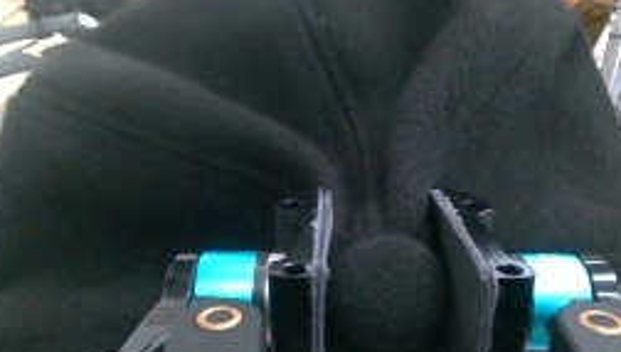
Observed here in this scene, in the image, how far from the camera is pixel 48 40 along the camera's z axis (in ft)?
5.726

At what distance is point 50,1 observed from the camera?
174.5 centimetres

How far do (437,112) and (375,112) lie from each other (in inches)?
0.72

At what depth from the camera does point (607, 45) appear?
8.347ft

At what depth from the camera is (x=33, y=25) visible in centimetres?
180.3

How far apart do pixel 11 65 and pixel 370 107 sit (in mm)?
1617

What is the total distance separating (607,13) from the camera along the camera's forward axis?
2425 millimetres

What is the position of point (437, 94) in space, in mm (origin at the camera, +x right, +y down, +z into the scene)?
(38, -24, 159)

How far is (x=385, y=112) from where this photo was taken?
0.162 meters

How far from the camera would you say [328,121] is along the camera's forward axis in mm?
160

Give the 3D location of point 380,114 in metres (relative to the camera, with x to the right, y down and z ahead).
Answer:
(0.021, -0.018, 0.161)

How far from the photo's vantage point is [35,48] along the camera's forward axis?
1.676m

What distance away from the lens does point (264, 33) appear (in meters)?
0.168

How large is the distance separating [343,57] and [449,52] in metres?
0.032

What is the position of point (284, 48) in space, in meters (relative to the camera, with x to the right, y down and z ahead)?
(-0.008, -0.039, 0.167)
